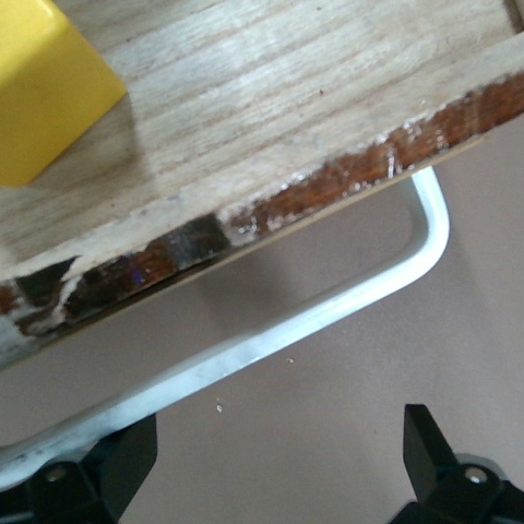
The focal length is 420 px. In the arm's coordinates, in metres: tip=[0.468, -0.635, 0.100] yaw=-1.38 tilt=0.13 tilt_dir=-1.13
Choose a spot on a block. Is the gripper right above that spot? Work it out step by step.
Block: pixel (32, 84)
Where the gripper would land: (268, 355)
Error right in the picture ≈ -0.068 m
Error up in the picture ≈ 0.117 m
Picture right, in the arm's axes = (cos(yaw), sin(yaw)) = (cos(-1.38), sin(-1.38)) = (0.190, -0.982)
Picture up, in the arm's axes = (-sin(yaw), cos(yaw)) = (0.982, 0.190)
Move = error right × picture right + error up × picture up = -0.068 × (0.190, -0.982) + 0.117 × (0.982, 0.190) = (0.102, 0.089) m
New position = tip + move = (0.468, -0.635) + (0.102, 0.089) = (0.570, -0.546) m
Distance to move = √(0.102² + 0.089²) = 0.135 m
Lined up (within 0.02 m)? 0.135 ≥ 0.02, so no
